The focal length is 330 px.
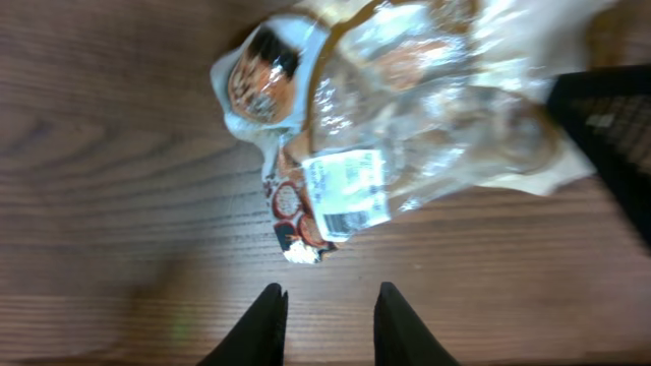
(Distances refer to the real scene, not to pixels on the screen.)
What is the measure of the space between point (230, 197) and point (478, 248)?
0.183m

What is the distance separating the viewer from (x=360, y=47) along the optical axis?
0.478ft

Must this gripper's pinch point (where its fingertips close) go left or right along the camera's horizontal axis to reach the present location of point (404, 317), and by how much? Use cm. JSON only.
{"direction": "right", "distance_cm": 1.8}

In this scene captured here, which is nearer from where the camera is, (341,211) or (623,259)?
(341,211)

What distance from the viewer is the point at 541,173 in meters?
0.196

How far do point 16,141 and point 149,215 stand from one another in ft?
0.231

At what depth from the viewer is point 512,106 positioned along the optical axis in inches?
6.55

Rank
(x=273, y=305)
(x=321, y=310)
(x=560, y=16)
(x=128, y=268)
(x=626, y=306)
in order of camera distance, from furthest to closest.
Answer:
(x=626, y=306)
(x=321, y=310)
(x=128, y=268)
(x=560, y=16)
(x=273, y=305)

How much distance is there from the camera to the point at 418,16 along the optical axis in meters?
0.148

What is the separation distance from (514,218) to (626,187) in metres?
0.129

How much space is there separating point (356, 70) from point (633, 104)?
10.7 cm

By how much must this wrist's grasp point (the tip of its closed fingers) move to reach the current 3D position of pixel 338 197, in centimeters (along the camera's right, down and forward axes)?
(0.7, -2.7, 7.5)

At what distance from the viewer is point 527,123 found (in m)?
0.170

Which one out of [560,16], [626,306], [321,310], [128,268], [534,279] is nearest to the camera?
[560,16]

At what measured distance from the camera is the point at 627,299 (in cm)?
31.0

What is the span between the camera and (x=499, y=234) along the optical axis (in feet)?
0.801

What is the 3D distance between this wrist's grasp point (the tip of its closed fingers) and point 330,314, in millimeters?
176

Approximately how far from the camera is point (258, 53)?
5.02 inches

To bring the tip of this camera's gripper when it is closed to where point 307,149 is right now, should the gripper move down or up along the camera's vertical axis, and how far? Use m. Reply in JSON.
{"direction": "up", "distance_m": 0.050}

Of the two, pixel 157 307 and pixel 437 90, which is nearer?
pixel 437 90

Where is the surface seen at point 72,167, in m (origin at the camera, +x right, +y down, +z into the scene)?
(-0.135, -0.009, 0.173)

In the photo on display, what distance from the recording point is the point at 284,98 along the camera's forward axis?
14.4cm

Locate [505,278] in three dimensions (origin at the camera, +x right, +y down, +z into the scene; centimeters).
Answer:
(14.6, 7.7, 26.9)

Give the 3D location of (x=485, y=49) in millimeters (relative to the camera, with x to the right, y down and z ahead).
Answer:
(74, -63, 153)

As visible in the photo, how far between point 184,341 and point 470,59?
0.266 metres

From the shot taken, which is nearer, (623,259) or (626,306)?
(623,259)

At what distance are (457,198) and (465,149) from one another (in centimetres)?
6.0
